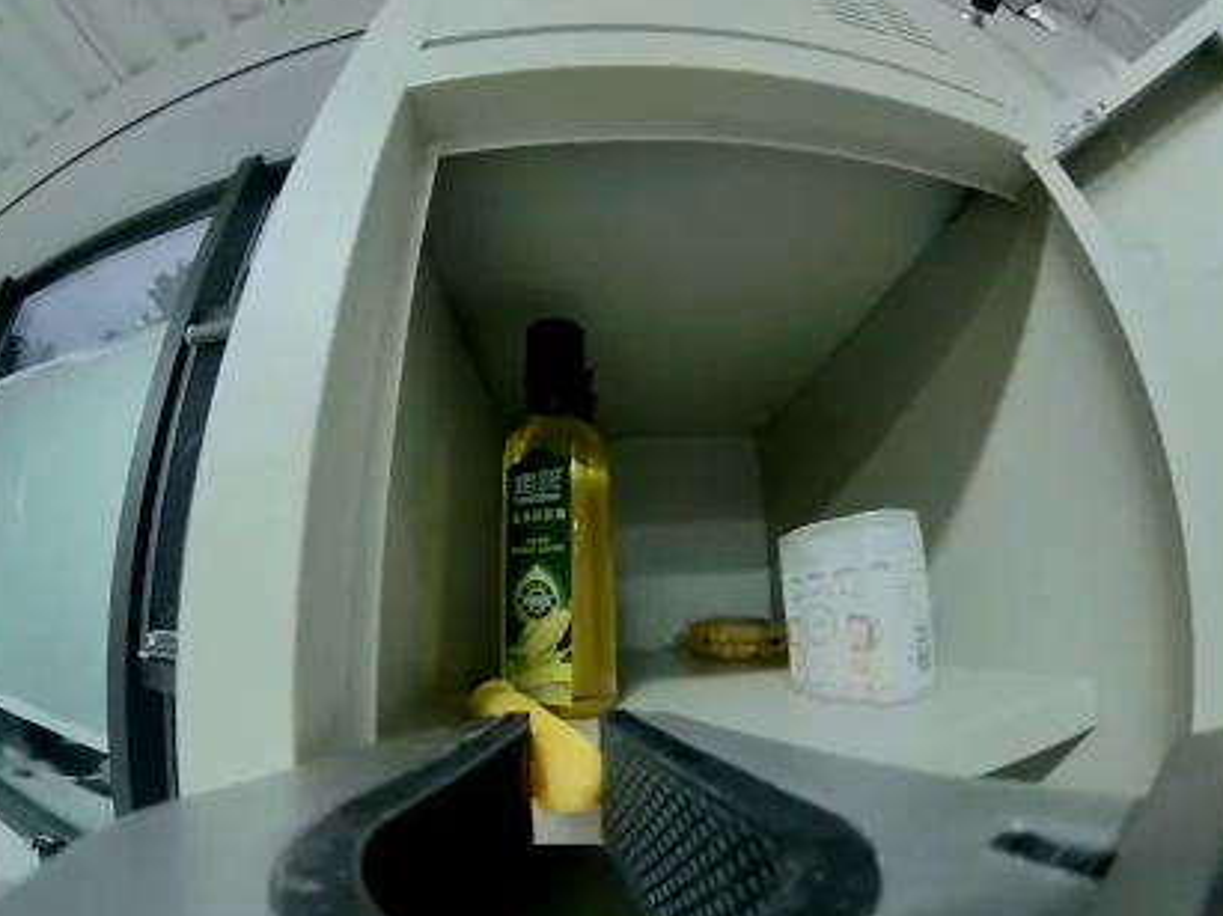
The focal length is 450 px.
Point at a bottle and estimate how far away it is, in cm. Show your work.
Pixel: (560, 560)
Edges: (504, 517), (611, 517)
Size in pixels = 611 - 504 = 107 px
True size: about 5.3 cm
Depth = focal length * true size / size in pixels = 450 * 5.3 / 107 = 22.3 cm
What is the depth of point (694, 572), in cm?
47.6
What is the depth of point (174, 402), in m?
0.933
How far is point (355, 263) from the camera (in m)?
0.097
